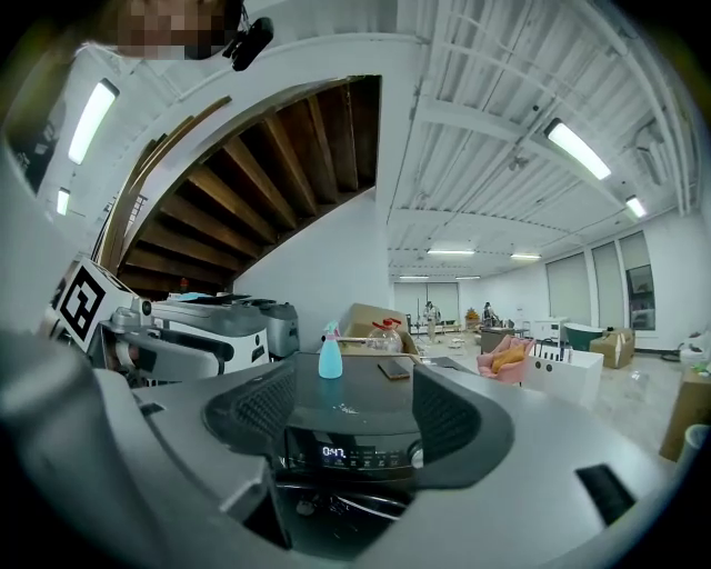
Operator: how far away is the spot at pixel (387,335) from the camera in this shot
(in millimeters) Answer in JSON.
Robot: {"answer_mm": 1076}
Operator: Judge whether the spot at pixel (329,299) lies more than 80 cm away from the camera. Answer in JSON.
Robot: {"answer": true}
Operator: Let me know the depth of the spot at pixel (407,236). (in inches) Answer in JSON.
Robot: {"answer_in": 147.3}
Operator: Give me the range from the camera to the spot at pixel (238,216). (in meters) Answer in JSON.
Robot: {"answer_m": 1.180}
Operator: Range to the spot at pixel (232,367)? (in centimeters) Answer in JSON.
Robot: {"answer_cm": 53.0}
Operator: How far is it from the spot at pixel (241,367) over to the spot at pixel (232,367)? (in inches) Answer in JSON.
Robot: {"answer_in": 1.9}
